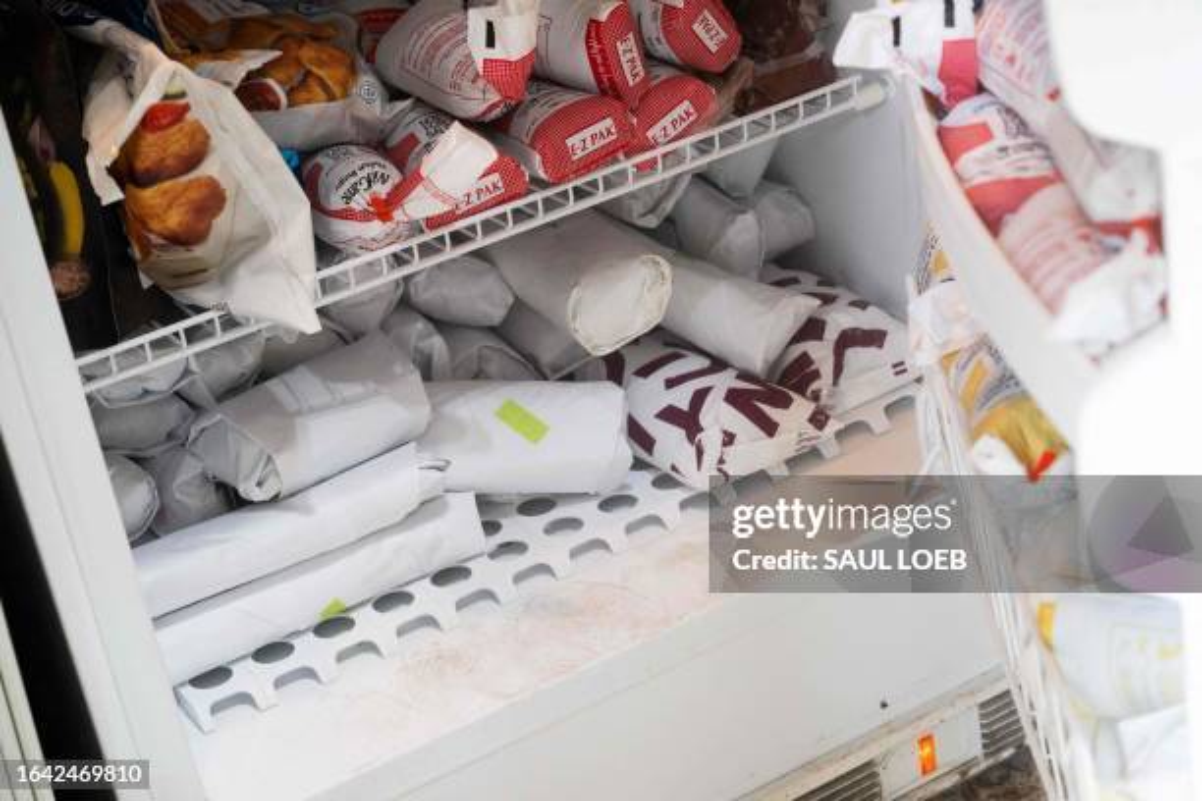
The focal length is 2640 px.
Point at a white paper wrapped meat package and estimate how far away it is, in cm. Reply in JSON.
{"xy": [317, 587], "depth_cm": 192.4}
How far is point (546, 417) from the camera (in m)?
2.033
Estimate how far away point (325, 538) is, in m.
1.927
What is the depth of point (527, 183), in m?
1.878
